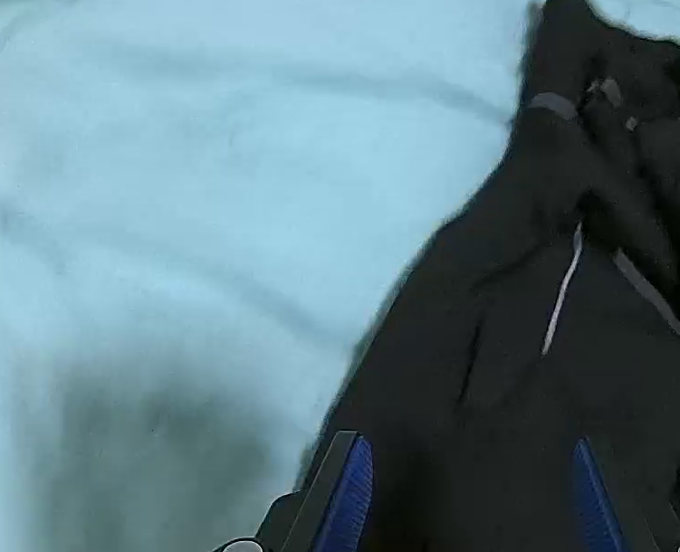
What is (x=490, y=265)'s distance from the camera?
299mm

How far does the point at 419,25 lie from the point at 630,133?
0.179 meters

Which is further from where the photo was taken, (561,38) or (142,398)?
(561,38)

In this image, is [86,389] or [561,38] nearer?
[86,389]

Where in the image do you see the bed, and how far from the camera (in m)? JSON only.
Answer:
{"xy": [81, 90], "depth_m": 0.312}

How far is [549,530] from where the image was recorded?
0.238 meters

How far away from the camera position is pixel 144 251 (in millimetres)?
275

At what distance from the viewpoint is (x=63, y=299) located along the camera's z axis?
25.3cm

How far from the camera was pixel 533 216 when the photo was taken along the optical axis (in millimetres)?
324

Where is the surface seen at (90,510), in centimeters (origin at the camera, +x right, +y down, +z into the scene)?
(-11.5, 9.8, 21.3)

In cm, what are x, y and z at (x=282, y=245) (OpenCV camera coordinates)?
(-3.1, -1.6, 29.3)

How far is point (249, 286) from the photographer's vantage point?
10.95 inches

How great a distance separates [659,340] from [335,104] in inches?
10.30

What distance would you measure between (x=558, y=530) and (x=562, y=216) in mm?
192

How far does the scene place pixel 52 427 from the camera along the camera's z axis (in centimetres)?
22.4

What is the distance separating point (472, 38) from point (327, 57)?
0.130 meters

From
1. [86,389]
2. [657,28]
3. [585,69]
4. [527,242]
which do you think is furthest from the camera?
[657,28]

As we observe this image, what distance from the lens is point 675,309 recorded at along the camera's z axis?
33.4cm
